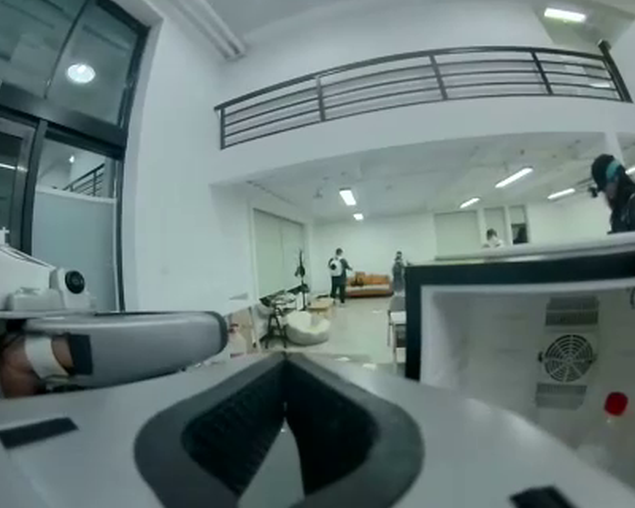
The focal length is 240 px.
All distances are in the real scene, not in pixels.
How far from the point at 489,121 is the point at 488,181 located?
2644 mm

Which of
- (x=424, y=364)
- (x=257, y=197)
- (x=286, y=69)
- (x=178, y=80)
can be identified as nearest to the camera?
(x=424, y=364)

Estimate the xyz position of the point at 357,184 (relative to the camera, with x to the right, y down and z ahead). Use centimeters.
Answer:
(80.6, -133.7, 451.6)

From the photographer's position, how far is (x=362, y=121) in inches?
100.12

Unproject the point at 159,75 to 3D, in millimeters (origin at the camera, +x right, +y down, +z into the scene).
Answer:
(-1921, -2207, 2092)

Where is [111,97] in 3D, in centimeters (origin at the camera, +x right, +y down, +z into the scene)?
(-230.7, -175.9, 178.1)

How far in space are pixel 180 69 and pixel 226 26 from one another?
3.823 ft

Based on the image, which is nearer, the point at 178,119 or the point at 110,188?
the point at 110,188

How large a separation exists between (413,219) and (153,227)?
22.017ft

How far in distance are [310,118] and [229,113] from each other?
1.352 m

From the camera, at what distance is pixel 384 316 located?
553.1 cm

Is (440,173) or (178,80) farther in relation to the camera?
(440,173)

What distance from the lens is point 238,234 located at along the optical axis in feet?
12.571

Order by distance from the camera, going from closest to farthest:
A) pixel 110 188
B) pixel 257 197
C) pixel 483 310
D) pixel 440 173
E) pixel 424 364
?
1. pixel 424 364
2. pixel 483 310
3. pixel 110 188
4. pixel 440 173
5. pixel 257 197

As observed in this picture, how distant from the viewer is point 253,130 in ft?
10.122

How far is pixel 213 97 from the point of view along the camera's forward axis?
3.117 m

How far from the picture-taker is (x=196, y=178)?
2.832m

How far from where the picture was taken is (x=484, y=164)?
342.5 cm

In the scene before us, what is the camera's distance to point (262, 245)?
4.881 m

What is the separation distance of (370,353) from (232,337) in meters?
2.098

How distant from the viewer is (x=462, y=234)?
661.2 cm

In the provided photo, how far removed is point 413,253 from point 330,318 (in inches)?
129.80

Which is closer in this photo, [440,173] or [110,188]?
[110,188]
